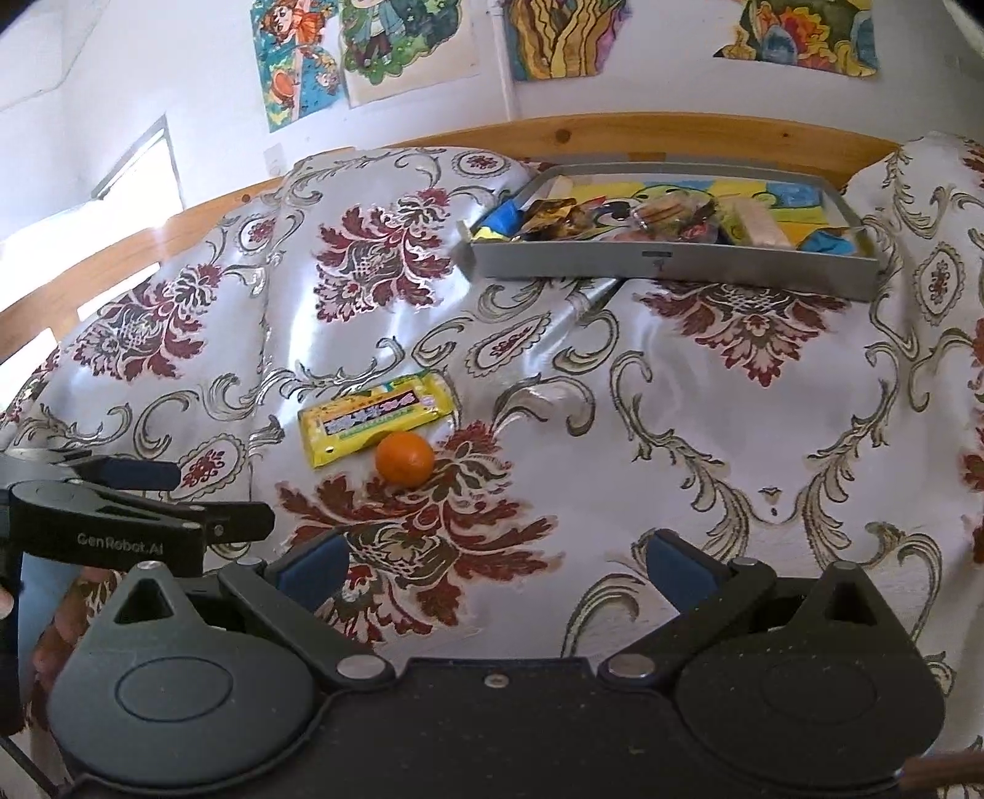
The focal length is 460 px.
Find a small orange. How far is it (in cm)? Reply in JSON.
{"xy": [404, 456], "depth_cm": 28.0}
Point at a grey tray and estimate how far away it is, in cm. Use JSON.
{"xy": [818, 273], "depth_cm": 26.8}
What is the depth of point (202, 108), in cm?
75.6
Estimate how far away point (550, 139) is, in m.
0.515
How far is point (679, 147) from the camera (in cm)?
45.4
